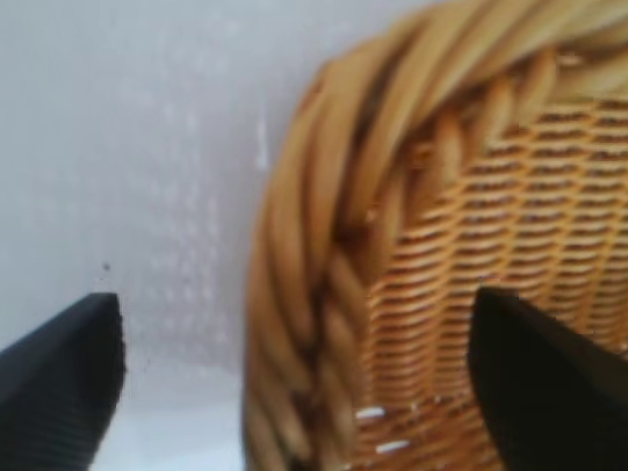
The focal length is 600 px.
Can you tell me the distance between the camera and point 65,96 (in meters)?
0.17

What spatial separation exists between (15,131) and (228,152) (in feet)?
0.20

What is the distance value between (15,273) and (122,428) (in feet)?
0.24

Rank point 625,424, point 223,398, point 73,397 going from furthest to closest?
point 223,398
point 73,397
point 625,424

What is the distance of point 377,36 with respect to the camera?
0.19 meters

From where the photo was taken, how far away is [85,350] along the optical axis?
104 millimetres

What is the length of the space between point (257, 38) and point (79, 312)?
0.11m

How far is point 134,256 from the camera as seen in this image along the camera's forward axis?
0.20 m

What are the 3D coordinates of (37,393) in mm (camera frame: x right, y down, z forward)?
(-40, 23, 88)

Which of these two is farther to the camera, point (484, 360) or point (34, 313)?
point (34, 313)

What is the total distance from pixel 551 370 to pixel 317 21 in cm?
13.2

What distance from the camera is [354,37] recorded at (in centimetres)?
19.1

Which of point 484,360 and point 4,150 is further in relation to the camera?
point 4,150

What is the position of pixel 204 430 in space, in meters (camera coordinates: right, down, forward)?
(-0.042, 0.076, 0.236)

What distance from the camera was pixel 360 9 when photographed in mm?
188

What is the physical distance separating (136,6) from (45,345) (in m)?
0.11

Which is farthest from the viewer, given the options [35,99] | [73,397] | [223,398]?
[223,398]

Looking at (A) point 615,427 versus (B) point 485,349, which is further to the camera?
(B) point 485,349

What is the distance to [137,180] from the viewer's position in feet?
0.61

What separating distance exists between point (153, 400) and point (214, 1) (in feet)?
0.46

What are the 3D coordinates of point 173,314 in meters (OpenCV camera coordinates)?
(-0.049, 0.028, 0.211)

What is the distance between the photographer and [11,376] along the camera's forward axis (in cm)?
8.5

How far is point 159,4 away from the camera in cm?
16.7
